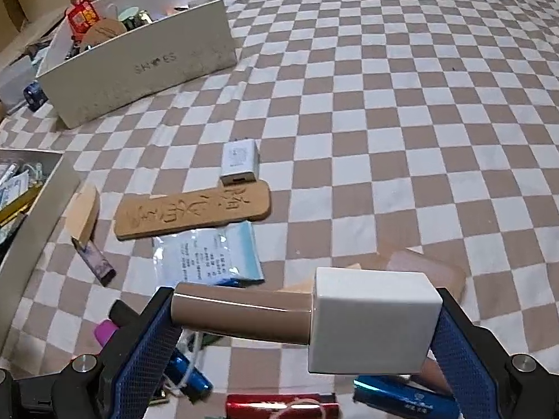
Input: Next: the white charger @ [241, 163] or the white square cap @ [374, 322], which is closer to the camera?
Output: The white square cap
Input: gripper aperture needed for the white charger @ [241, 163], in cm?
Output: 3.8 cm
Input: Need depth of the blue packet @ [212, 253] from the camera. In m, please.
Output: 0.290 m
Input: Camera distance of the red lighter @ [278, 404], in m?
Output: 0.212 m
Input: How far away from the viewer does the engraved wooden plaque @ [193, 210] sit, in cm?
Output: 32.8 cm
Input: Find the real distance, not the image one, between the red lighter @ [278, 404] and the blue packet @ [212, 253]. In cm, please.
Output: 13.8 cm
